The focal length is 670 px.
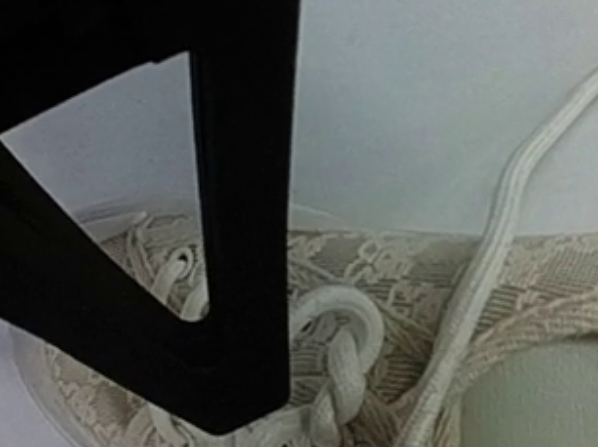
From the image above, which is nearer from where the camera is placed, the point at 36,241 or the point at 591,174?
the point at 36,241

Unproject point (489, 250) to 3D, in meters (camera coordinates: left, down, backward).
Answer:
(-0.034, 0.005, -0.117)

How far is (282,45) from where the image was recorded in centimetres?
6.9

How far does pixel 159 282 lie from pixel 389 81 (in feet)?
0.301

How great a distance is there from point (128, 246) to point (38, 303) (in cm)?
10.4

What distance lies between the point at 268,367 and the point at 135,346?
0.066 feet

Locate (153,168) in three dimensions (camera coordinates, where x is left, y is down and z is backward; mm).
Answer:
(54, -20, -244)

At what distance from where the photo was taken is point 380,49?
201 millimetres

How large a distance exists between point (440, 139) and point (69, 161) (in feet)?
0.524

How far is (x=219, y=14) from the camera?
6.4cm

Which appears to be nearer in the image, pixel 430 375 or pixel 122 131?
pixel 430 375

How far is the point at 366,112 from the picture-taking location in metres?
0.202

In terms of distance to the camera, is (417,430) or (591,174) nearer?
(417,430)

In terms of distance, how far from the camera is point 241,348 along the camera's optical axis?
0.312ft

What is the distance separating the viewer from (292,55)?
0.233ft

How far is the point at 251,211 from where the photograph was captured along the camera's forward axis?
0.271 ft

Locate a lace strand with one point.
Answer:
[471,297]

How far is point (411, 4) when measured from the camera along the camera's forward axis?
197 mm
